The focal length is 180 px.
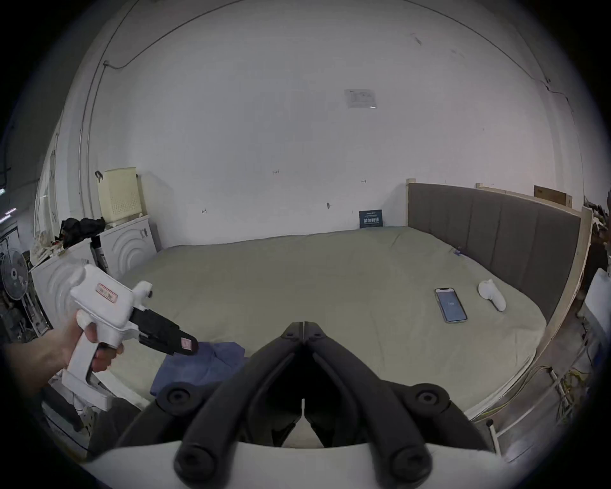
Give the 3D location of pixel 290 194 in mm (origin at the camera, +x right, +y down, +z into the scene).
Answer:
(-105, -357, 1237)

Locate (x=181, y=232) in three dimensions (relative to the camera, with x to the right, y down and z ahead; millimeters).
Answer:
(-1098, -107, 1365)

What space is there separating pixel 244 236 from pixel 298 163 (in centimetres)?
66.9

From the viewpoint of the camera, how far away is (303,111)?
1.04 meters

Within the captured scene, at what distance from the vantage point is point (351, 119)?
1.04 metres

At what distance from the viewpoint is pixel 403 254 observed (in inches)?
28.52

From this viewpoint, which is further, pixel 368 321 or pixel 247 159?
pixel 247 159

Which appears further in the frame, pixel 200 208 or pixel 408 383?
pixel 200 208

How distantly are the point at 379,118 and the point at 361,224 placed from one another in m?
0.81

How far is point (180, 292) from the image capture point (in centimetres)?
62.2

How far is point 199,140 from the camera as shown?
3.654ft

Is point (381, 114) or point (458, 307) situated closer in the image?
point (458, 307)

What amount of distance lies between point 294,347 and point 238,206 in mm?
1339

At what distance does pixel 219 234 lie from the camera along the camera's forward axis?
53.22 inches

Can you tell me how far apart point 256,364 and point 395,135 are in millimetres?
1466

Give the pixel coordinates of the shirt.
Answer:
[201, 364]

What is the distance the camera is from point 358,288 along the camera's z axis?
560mm

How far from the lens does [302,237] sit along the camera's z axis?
1192 millimetres
